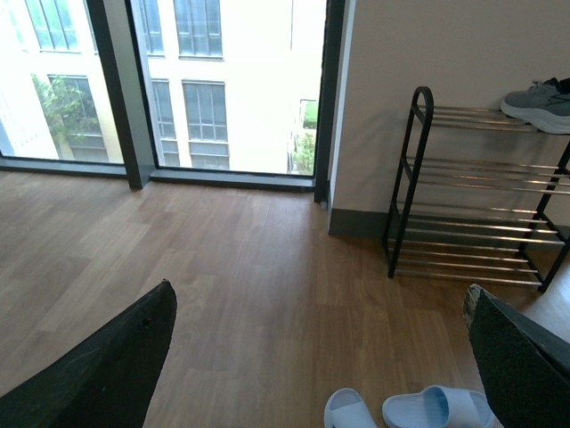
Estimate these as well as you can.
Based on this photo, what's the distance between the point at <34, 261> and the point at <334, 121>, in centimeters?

107.2 centimeters

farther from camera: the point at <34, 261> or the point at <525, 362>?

the point at <34, 261>

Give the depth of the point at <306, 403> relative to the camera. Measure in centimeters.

69.6 centimeters

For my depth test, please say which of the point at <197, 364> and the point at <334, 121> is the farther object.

the point at <334, 121>

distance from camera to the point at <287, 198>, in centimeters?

138.5 centimeters

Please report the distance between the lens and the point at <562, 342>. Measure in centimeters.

7.5 centimeters

